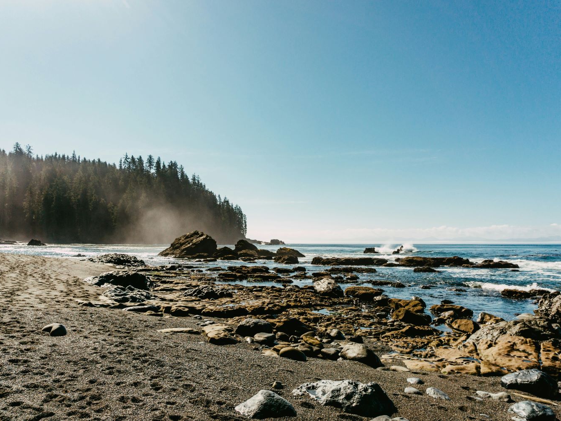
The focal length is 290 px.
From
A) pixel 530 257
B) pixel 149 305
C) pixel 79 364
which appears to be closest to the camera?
pixel 79 364

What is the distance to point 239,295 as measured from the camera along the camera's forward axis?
17.7 metres

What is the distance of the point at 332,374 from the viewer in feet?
21.8

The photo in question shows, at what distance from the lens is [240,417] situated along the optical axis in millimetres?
4232

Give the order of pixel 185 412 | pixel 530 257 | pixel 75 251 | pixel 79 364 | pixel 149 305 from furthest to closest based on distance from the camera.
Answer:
pixel 530 257 → pixel 75 251 → pixel 149 305 → pixel 79 364 → pixel 185 412

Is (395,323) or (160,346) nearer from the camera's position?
(160,346)

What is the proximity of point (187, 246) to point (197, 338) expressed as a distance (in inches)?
2041

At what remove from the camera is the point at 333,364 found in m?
7.48

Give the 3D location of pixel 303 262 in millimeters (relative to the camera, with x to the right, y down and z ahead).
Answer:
(4021, 9511, 51622)

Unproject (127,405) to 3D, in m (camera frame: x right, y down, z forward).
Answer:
(-2.28, 2.91, 4.20)

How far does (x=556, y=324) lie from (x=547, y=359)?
503cm

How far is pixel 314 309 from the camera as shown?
1501cm

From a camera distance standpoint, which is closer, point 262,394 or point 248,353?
point 262,394

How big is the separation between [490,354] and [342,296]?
1082cm

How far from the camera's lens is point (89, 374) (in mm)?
5041

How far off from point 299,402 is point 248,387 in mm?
981

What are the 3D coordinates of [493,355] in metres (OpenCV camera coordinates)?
(6.34, 4.35, 8.74)

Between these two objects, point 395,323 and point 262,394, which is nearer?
point 262,394

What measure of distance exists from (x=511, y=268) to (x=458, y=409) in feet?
146

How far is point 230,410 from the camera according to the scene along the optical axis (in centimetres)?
437

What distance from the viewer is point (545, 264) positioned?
148ft

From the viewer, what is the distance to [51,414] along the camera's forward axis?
375 centimetres

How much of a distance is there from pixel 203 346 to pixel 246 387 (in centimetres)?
272
